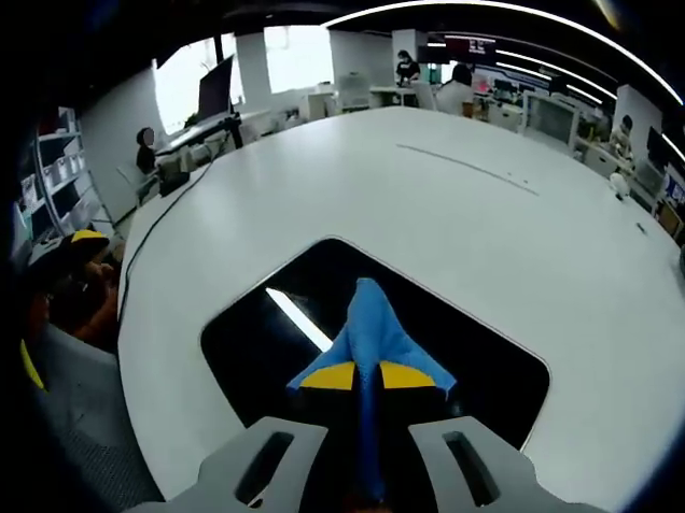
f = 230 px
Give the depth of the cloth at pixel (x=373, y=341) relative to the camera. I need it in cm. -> About 11.6cm
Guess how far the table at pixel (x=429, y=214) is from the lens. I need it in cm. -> About 23.6cm
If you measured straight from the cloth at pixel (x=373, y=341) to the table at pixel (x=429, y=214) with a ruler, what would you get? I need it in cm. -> About 17.1cm
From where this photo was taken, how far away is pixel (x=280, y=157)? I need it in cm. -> About 44.5cm
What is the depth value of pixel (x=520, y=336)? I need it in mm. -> About 122mm
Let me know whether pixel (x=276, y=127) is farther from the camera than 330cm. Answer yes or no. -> Yes
